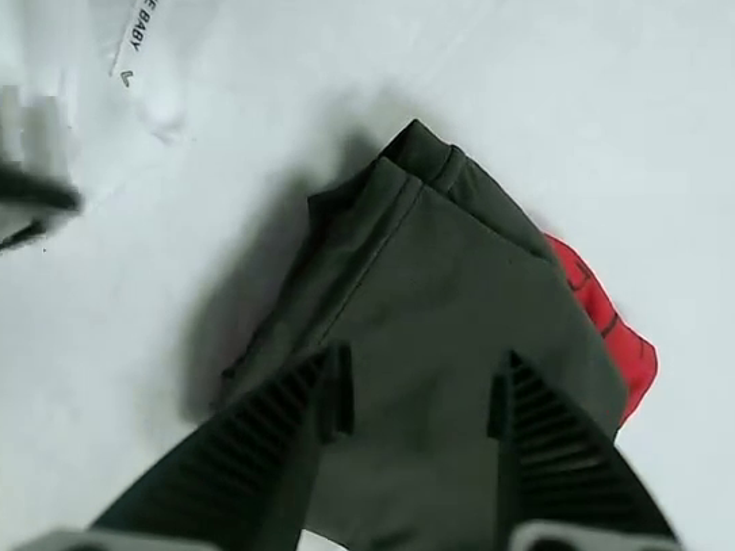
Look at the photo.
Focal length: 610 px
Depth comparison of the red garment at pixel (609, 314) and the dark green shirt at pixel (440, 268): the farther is the red garment.
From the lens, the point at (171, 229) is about 24cm away.
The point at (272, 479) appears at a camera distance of 9cm.
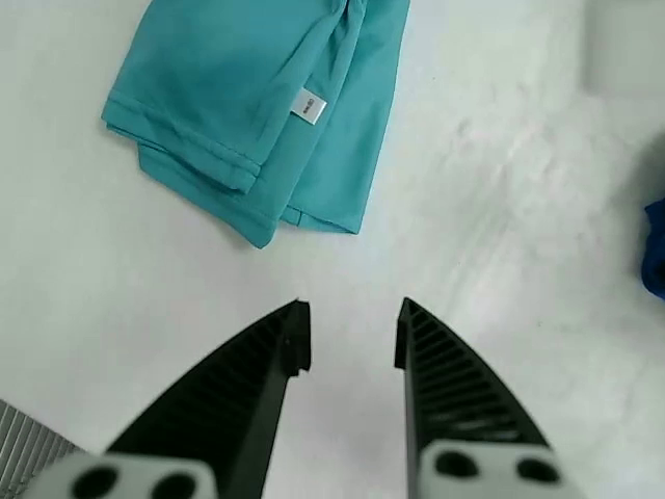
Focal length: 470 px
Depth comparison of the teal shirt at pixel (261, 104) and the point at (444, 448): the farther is the teal shirt at pixel (261, 104).
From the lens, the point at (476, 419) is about 9cm away.
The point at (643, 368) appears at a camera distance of 24cm.
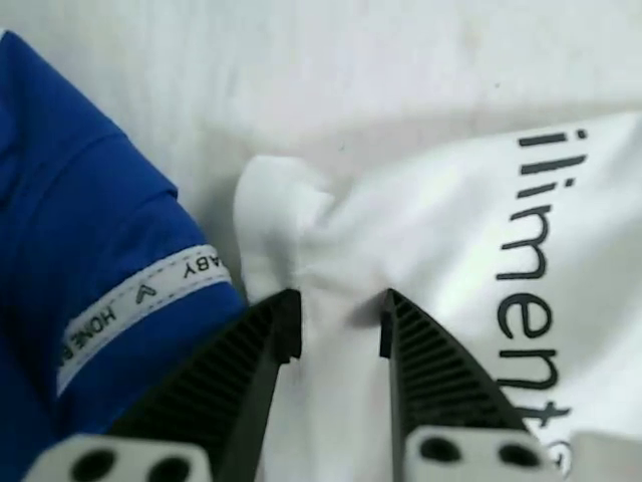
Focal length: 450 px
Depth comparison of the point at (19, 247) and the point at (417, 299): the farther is the point at (417, 299).
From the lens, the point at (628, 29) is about 12cm away.
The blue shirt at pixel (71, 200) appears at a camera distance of 11cm.
